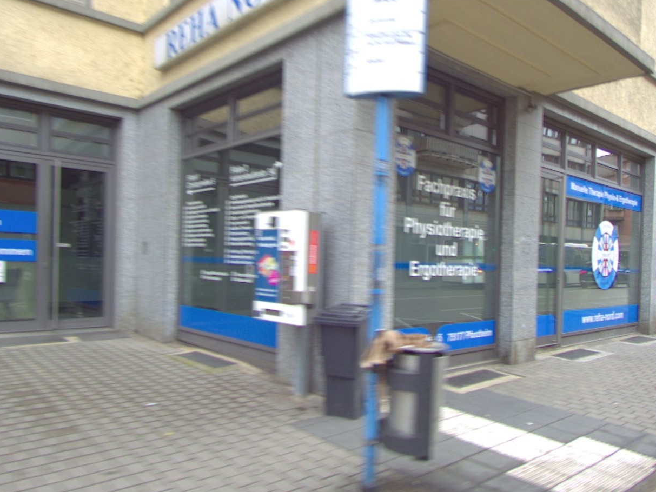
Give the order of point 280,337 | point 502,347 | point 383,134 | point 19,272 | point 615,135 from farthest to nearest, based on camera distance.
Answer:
1. point 615,135
2. point 19,272
3. point 502,347
4. point 280,337
5. point 383,134

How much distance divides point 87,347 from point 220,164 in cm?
574

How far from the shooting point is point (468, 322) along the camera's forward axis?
6.68 meters

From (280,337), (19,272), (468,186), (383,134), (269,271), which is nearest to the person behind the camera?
(383,134)

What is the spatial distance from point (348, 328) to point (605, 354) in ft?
17.3

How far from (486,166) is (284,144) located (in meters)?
2.73

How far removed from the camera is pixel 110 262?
28.2 feet

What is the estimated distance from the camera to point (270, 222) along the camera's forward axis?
204 inches

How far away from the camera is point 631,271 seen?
35.9 feet

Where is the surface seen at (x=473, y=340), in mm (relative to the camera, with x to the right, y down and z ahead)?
(1813, 1151, 6783)

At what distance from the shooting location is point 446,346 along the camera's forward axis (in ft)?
20.9

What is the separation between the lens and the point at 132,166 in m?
8.70

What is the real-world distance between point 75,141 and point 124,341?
10.3ft

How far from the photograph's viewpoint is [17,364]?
20.2 feet

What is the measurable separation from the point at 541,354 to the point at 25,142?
8072 millimetres

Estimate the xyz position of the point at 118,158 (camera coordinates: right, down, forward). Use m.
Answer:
(-3.44, -1.37, 8.69)

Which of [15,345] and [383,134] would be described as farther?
[15,345]

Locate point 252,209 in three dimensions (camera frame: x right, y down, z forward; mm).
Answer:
(-948, -435, 6640)

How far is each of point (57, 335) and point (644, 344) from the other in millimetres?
9543

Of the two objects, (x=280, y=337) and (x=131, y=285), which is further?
(x=131, y=285)

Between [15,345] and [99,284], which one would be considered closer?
[15,345]

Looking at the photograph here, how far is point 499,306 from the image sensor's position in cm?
717

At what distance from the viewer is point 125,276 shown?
28.0ft
